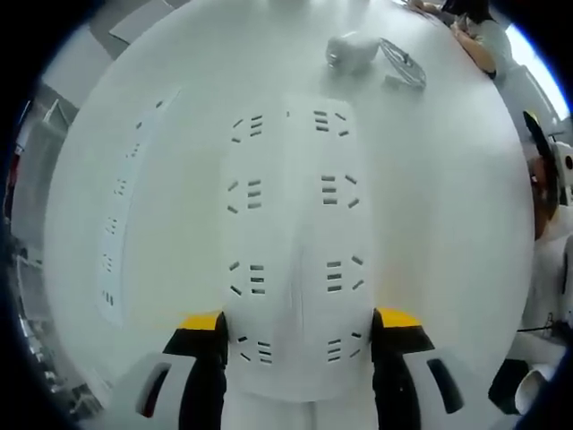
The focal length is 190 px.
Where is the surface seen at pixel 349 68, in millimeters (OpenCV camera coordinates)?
(61, -171, 149)

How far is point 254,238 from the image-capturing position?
4.24 inches

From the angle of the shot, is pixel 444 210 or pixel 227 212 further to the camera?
pixel 444 210

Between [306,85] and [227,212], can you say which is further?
[306,85]

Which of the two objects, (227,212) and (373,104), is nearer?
(227,212)

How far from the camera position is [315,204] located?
0.354ft

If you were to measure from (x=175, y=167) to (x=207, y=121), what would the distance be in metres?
0.047

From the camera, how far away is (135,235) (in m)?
0.123

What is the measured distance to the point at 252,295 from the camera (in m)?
0.105

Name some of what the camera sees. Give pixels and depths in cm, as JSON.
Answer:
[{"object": "power strip", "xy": [296, 251], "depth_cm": 10.4}]

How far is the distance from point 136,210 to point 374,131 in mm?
223

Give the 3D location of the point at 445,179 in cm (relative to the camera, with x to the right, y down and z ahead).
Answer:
(15.3, -4.5, 14.2)

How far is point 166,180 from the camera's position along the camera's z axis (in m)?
0.128

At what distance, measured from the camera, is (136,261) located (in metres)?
0.121

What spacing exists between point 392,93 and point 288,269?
206 millimetres

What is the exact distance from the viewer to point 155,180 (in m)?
0.128

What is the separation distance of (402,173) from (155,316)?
0.813 ft

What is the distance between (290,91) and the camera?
0.141m
